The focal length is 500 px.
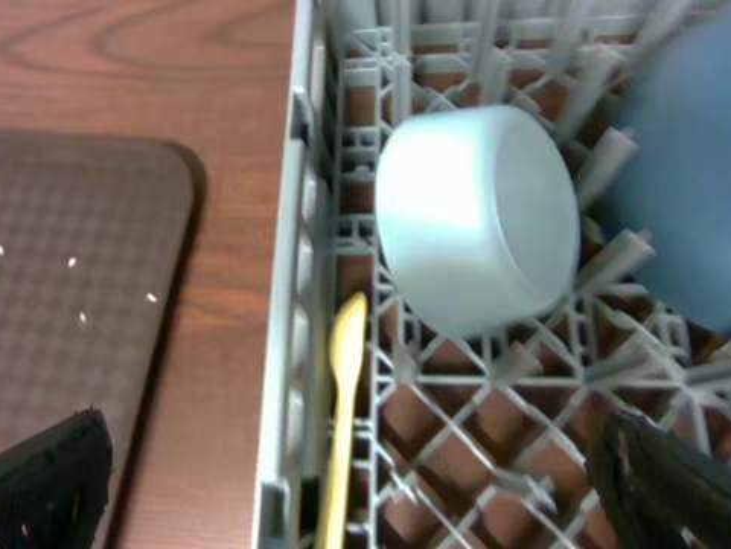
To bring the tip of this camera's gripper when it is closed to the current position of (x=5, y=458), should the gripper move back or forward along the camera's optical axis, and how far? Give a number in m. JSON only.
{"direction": "back", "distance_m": 0.023}

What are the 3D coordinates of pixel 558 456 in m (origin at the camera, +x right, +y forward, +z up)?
(0.107, 0.279, -0.101)

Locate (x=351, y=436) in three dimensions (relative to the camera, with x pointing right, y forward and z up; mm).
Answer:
(-8, 269, -88)

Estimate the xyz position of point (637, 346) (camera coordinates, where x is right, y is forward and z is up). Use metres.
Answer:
(0.150, 0.277, -0.040)

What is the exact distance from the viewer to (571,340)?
28.2 centimetres

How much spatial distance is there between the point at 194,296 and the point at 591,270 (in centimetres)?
24.4

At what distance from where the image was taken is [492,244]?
0.660 feet

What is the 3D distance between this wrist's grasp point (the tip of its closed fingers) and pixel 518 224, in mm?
146

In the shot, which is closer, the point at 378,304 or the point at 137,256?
the point at 378,304

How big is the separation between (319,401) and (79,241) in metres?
0.21

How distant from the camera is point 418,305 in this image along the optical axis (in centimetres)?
22.2

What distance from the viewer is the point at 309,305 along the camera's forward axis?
0.25m

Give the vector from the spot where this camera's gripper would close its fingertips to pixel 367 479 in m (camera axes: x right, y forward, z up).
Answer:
(0.005, 0.185, -0.082)

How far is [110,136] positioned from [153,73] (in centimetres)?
6.4

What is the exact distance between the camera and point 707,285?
0.775ft

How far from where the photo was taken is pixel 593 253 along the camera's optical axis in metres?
0.31

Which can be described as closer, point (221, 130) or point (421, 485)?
point (421, 485)

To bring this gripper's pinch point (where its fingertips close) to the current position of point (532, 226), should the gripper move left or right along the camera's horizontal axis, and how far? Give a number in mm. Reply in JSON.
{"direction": "right", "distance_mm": 77}

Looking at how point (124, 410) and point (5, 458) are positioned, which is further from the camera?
point (124, 410)

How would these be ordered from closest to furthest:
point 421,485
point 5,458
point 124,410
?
point 5,458
point 421,485
point 124,410

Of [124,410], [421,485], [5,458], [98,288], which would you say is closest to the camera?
[5,458]

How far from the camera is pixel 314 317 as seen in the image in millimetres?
261

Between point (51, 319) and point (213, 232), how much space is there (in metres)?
0.12

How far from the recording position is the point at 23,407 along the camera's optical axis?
1.008 ft

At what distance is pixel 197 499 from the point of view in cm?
28.7

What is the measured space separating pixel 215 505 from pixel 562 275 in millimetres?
230

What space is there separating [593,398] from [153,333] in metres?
0.27
